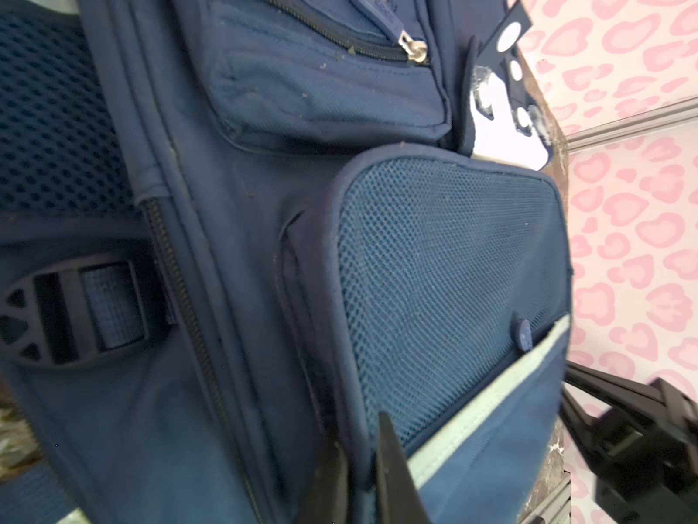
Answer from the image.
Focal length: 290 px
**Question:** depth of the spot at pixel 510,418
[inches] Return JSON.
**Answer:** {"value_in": 5.9}

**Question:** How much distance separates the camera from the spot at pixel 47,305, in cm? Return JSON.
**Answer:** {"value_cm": 8.8}

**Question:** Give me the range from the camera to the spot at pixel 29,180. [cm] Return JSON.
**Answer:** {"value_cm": 8.7}

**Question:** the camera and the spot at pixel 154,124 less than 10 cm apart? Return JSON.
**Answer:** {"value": true}

